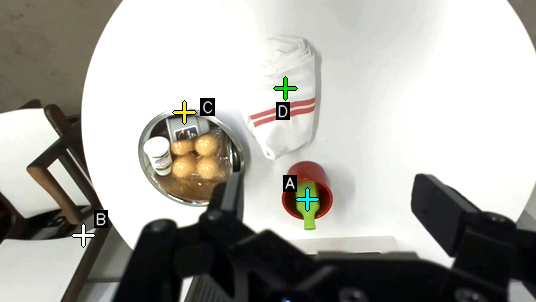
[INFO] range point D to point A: 19.8 centimeters
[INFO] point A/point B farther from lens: Point B
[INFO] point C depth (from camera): 52.2 centimeters
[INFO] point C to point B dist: 91.3 centimeters
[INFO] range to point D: 52.4 centimeters
